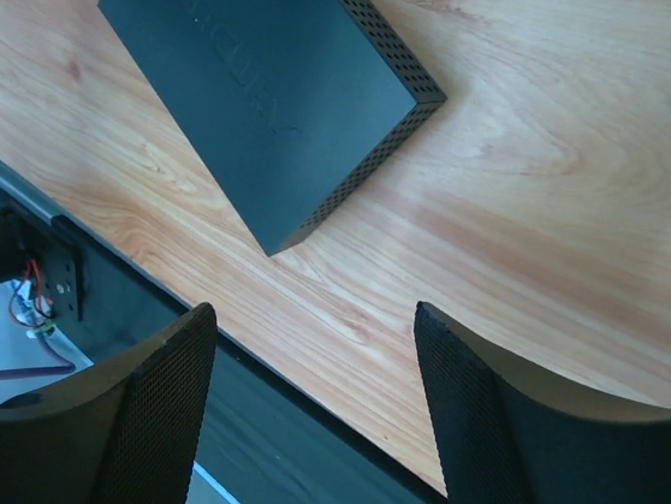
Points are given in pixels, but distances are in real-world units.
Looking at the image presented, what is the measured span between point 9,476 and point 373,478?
0.225m

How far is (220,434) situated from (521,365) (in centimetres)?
27.7

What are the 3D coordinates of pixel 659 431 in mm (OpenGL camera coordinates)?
(31, -17, -45)

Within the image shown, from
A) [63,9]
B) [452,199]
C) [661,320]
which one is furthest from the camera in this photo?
[63,9]

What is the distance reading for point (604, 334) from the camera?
0.532 feet

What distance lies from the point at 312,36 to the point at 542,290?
12.3 centimetres

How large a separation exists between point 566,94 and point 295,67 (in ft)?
0.307

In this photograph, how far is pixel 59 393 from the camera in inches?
2.98

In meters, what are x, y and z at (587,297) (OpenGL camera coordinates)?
(0.087, -0.016, -0.162)

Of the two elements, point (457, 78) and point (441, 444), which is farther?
point (457, 78)

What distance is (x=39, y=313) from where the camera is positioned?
1.435ft

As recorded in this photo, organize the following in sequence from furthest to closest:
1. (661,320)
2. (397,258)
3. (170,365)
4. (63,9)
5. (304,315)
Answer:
(63,9) → (304,315) → (397,258) → (661,320) → (170,365)

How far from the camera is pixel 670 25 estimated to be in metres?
0.129

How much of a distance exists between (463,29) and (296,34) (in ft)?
0.193

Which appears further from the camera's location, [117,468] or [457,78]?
[457,78]

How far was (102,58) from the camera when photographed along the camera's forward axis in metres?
0.282

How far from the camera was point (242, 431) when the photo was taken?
1.004 feet

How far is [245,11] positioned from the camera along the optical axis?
17.9 centimetres

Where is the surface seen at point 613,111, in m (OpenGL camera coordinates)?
(0.084, 0.042, -0.142)

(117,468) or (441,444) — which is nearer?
(117,468)

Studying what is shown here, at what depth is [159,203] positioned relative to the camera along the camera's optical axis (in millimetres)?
292

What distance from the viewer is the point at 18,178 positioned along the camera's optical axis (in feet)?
1.361

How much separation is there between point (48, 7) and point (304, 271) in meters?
0.254
